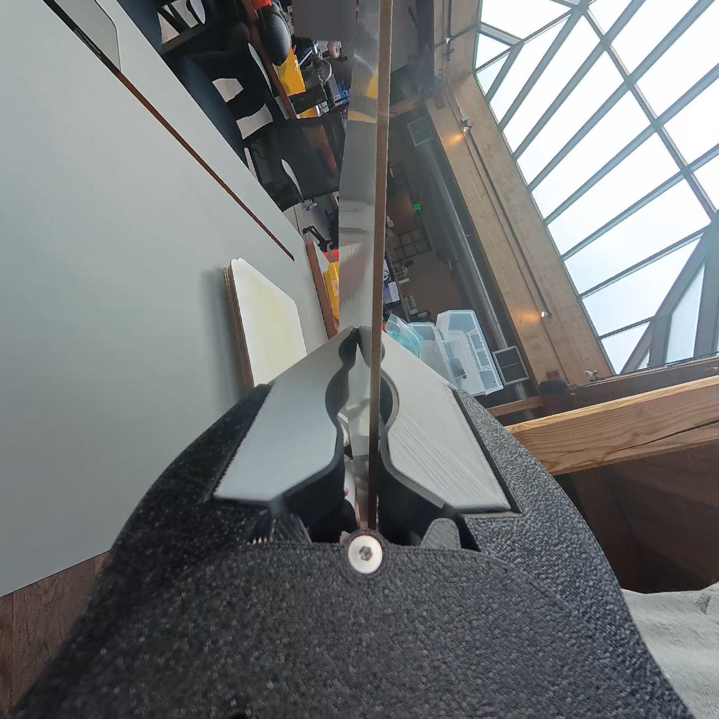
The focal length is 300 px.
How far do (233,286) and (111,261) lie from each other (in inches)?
7.99

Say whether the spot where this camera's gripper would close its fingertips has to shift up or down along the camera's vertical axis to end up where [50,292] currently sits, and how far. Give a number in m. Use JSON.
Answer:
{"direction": "up", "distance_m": 0.042}

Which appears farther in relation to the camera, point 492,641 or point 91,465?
point 91,465

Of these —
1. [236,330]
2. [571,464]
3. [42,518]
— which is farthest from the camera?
[571,464]

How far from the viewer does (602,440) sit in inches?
39.53

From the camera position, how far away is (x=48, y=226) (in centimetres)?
27.0

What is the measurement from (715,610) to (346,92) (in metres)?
4.608

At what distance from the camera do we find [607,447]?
39.25 inches

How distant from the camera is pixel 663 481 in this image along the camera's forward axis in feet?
11.183

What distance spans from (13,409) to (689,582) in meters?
5.795

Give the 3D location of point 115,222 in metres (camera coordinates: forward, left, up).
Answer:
(0.339, 0.274, 0.154)

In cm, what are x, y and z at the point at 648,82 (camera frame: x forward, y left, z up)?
(429.1, -411.0, 393.9)

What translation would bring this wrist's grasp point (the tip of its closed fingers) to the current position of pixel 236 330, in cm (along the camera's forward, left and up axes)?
(35.3, 20.7, 3.5)

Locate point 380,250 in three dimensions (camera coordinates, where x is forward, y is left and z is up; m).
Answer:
(0.095, -0.007, 0.034)

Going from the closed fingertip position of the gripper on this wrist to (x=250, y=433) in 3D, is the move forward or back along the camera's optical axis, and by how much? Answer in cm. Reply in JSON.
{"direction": "back", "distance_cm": 7.3}

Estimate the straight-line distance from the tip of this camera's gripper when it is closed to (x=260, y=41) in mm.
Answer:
1975

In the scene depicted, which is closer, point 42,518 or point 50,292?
point 42,518

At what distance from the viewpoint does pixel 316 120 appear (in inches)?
65.71

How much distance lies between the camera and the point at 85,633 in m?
0.046

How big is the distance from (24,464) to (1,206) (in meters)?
0.205

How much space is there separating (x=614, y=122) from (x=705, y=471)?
518.2cm

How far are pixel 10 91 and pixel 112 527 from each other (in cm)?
39.9

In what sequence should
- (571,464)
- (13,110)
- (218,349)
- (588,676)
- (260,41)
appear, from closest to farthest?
(588,676) → (13,110) → (218,349) → (571,464) → (260,41)

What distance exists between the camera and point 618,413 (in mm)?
1008

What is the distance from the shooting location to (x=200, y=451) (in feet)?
0.243

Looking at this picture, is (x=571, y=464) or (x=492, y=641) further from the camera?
(x=571, y=464)

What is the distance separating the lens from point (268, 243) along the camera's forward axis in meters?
0.759
